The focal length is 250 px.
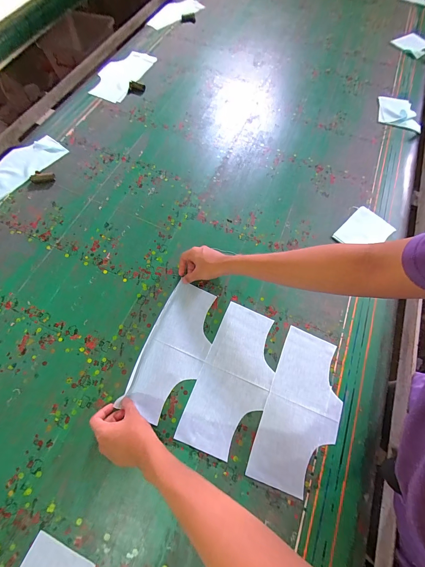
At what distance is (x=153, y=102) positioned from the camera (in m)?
0.958

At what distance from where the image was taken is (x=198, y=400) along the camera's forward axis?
1.776 feet

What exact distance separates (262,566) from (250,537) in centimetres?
2.8

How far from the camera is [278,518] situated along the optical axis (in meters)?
0.474

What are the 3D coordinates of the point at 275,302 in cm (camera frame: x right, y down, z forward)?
(16.0, 4.7, 64.4)

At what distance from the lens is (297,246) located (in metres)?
0.713

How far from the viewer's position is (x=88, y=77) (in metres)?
1.037

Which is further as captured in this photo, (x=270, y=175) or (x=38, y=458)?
(x=270, y=175)

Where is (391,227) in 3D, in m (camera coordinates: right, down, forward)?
(0.520, -0.162, 0.741)

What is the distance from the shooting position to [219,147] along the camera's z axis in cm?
87.6

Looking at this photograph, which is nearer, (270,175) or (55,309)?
(55,309)

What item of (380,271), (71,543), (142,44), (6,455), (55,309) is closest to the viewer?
(380,271)

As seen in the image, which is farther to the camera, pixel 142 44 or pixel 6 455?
pixel 142 44

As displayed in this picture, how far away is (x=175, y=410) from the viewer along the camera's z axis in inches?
21.11

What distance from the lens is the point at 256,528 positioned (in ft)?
1.047

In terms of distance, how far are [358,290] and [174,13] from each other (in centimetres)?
189.9

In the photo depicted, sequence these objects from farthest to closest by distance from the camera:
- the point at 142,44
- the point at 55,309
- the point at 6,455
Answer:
the point at 142,44 → the point at 55,309 → the point at 6,455

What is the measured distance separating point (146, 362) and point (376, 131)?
1.101m

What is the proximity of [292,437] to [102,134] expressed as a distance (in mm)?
1043

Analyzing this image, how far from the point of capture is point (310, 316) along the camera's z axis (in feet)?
2.067

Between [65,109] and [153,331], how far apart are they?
0.948m

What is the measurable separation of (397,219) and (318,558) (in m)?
0.835

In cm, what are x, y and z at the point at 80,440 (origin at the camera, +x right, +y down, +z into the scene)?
(-26.3, 31.4, 51.0)
